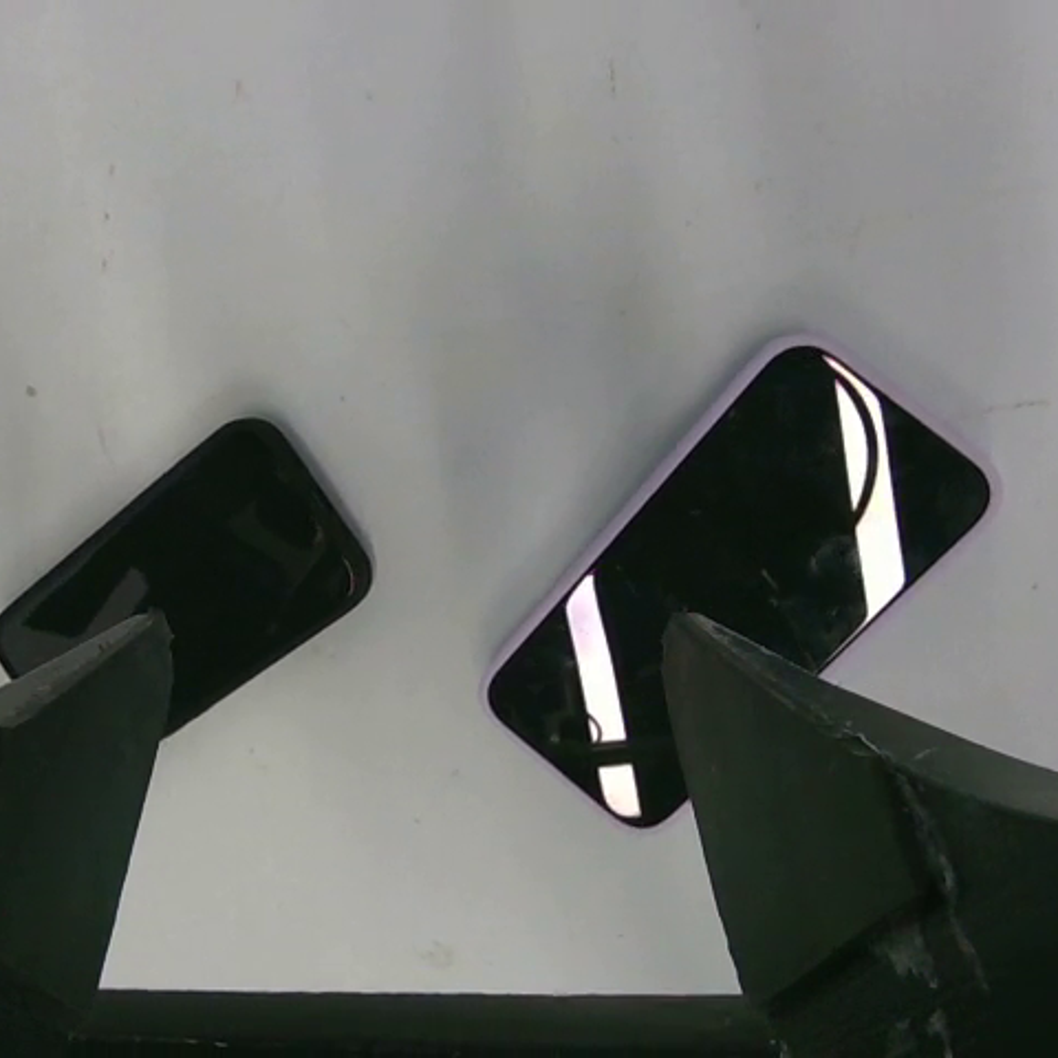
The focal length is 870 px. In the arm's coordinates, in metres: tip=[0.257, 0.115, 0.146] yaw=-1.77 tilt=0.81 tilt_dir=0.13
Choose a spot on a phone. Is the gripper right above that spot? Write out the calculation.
Phone: pixel (812, 497)
Spot straight below the gripper: (558, 532)
Error right in the picture: about 0.075 m
Error up in the picture: about 0.013 m
Picture right, in the arm's axes = (cos(yaw), sin(yaw)) = (cos(-1.77), sin(-1.77)) = (-0.198, -0.980)
Picture up, in the arm's axes = (-sin(yaw), cos(yaw)) = (0.980, -0.198)
Move = error right * picture right + error up * picture up = 0.075 * (-0.198, -0.980) + 0.013 * (0.980, -0.198) = (-0.002, -0.076) m
Target = tip + move = (0.257, 0.115) + (-0.002, -0.076) = (0.255, 0.039) m
Length of the move = sqrt((-0.002)^2 + (-0.076)^2) = 0.076 m
Lined up (within 0.02 m)? 0.076 >= 0.02, so no
